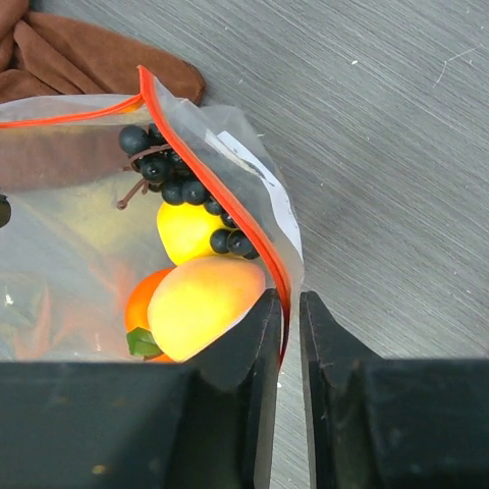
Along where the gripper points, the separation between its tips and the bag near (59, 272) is 15.0 cm.
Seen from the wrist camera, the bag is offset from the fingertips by 22.9 cm left.
